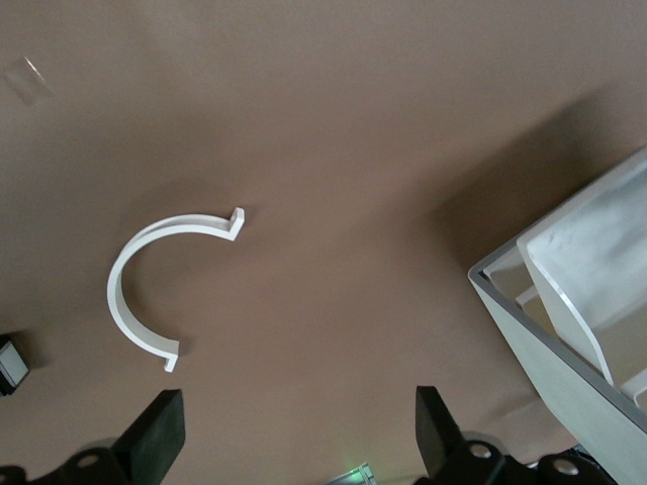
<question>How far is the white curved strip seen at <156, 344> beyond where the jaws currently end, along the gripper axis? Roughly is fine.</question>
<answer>About 10 inches.</answer>
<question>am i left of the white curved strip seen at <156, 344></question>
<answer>Nope.</answer>
